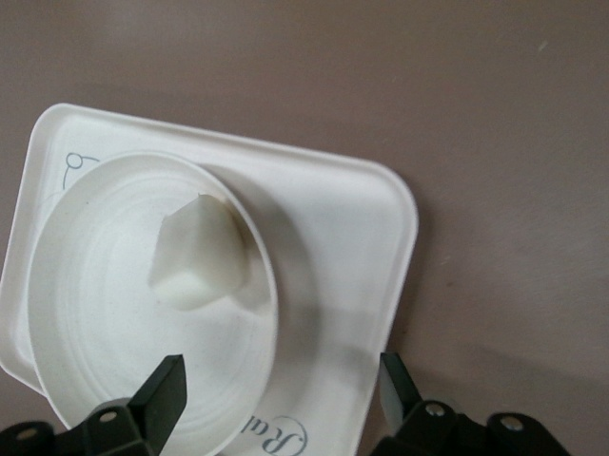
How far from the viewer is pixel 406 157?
203 mm

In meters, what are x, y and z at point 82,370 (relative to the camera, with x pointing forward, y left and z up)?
(0.279, 0.172, -0.108)

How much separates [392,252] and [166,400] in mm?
129

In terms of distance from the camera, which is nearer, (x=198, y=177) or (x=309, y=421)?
(x=309, y=421)

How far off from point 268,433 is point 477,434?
15.7 centimetres

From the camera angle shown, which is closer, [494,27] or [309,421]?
[494,27]

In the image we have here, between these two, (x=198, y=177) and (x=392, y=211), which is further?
(x=198, y=177)

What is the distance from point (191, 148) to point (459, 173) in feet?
0.56

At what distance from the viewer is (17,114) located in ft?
1.05

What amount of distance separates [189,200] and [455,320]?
0.18 meters

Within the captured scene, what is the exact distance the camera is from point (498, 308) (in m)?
0.18

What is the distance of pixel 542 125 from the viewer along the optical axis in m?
0.18

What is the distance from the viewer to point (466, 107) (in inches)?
7.60

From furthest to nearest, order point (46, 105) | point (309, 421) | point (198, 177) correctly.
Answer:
point (46, 105) → point (198, 177) → point (309, 421)

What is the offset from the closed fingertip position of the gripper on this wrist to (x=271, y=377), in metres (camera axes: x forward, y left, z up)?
(0.061, 0.011, -0.031)

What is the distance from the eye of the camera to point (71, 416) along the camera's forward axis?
26.1cm

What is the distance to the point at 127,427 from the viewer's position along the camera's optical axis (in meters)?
0.10

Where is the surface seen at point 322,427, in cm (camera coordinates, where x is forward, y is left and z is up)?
(21.3, -0.9, -11.6)

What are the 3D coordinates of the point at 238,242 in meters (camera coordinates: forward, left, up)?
(0.233, 0.043, -0.008)

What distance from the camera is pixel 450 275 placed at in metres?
0.19

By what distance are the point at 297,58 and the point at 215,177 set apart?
0.299 ft

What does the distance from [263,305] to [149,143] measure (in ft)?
0.47

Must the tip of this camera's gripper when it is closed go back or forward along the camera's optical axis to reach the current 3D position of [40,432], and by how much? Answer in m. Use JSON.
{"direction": "back", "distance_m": 0.065}

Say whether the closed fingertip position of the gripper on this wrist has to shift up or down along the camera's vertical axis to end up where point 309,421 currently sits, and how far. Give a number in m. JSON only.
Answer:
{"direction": "down", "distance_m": 0.053}

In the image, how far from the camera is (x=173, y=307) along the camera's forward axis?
0.23m

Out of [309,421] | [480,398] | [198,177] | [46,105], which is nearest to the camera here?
[480,398]

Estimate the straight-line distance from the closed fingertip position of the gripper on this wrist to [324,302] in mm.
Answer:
57
